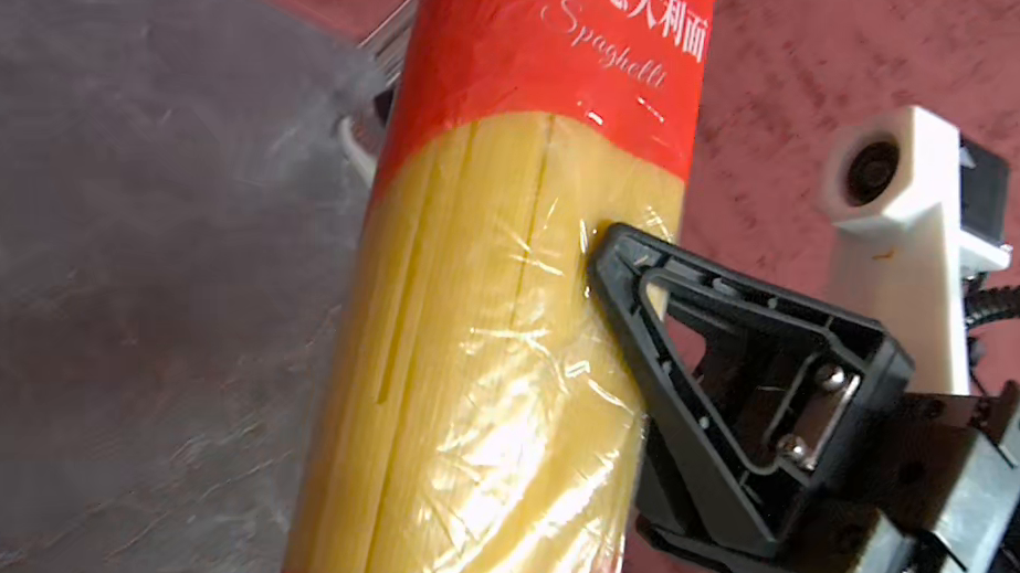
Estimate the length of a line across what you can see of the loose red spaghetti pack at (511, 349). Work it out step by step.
Real size ≈ 6.9 cm
Endpoints: (346, 315), (628, 374)
Size in pixels = √((628 - 346)² + (374 - 315)²) = 288 px
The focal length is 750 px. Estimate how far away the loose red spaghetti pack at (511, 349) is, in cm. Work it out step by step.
Depth = focal length · real size / size in pixels = 750 · 6.9 / 288 = 18.0 cm
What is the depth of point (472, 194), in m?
0.167
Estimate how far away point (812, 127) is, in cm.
58.5
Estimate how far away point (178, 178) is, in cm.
41.1
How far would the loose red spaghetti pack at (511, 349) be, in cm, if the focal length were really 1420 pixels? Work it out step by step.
Depth = focal length · real size / size in pixels = 1420 · 6.9 / 288 = 34.0 cm
